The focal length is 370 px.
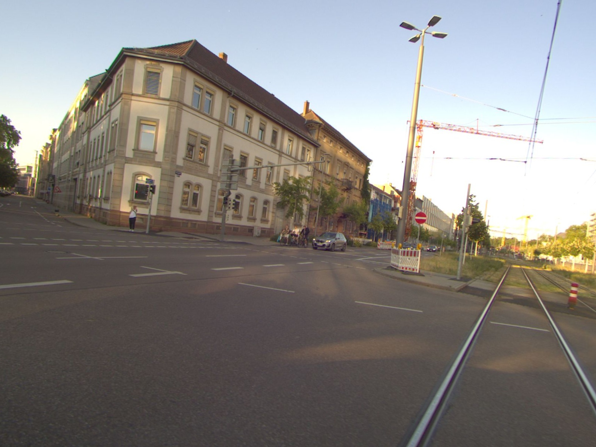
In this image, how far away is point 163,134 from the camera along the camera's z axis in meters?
27.3

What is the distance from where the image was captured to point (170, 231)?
2780cm

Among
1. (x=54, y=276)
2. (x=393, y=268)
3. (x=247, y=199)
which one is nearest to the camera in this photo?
(x=54, y=276)

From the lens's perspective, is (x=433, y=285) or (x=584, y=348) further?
(x=433, y=285)

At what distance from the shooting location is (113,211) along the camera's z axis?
2712cm

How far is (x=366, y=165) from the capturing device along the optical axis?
66681 millimetres

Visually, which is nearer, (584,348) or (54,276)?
(584,348)

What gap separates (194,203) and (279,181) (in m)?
13.3

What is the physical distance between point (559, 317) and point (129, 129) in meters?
27.6

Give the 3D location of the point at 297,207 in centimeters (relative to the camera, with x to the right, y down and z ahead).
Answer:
(-8, -153, 3718)

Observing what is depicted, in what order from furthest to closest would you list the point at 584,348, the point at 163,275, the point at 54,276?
the point at 163,275, the point at 54,276, the point at 584,348

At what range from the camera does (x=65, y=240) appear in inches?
601

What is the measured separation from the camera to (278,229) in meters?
43.1

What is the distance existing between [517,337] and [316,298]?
4.04 metres

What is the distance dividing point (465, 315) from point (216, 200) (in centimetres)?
2682

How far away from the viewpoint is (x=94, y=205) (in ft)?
115

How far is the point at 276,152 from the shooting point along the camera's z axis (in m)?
40.2

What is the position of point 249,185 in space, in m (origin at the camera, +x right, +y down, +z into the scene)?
(-4.78, -3.59, 36.49)

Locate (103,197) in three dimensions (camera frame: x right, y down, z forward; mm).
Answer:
(-15785, -2045, 30405)

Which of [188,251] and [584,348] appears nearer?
[584,348]

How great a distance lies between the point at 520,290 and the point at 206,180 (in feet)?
78.0

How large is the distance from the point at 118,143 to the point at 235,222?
12.0 metres

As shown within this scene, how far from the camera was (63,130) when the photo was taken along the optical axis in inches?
2736
